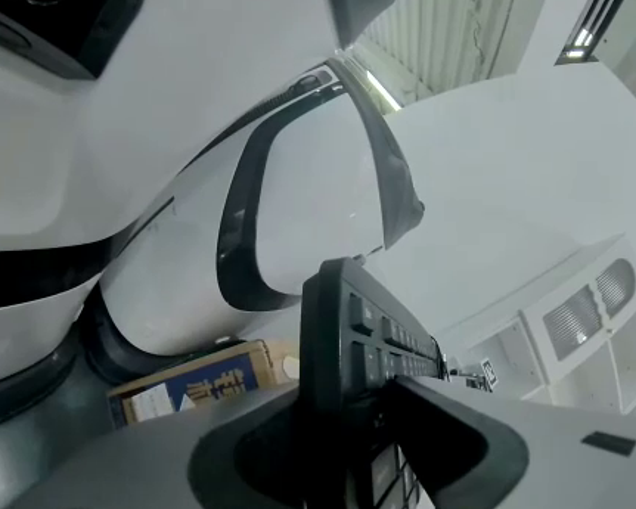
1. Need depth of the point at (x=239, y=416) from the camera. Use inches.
Its depth is about 2.6in.
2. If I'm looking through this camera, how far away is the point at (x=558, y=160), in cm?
Around 49.1cm.
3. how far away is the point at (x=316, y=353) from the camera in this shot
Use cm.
I'd say 8.6cm.
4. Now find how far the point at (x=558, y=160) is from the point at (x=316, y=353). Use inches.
It comes to 40.1in.
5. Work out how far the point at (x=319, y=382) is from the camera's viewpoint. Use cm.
Maybe 8.0cm.
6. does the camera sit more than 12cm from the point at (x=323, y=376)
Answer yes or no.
No.
